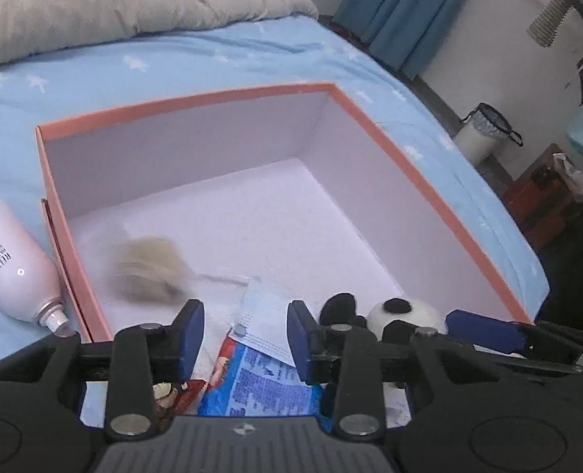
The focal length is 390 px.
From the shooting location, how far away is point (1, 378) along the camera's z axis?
0.209ft

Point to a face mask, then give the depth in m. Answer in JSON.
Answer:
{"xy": [266, 319], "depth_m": 0.300}

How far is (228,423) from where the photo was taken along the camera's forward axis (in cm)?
6.2

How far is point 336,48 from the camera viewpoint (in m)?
0.71

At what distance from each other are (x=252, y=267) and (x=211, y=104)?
0.508 feet

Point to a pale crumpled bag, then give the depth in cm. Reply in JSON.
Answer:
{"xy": [152, 275], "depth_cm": 28.6}

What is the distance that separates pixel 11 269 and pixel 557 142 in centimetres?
216.5

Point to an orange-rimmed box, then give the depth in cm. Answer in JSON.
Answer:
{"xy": [196, 99], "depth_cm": 30.1}

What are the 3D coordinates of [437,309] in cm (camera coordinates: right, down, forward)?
(15.3, 7.6, 37.9)

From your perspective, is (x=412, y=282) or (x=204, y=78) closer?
(x=412, y=282)

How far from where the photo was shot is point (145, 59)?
18.37 inches

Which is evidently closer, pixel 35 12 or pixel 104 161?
pixel 104 161

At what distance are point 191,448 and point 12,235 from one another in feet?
0.87

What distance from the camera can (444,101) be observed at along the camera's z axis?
2.04 meters

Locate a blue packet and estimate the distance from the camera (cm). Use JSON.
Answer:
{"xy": [263, 386], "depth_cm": 26.4}

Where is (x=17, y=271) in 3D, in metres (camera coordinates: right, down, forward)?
(-0.193, 0.028, 0.225)

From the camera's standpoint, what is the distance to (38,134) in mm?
216

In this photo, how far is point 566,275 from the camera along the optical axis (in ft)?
3.80

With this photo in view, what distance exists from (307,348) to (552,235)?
1616 mm

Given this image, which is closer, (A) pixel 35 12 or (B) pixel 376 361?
(B) pixel 376 361

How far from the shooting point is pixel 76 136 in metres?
0.24
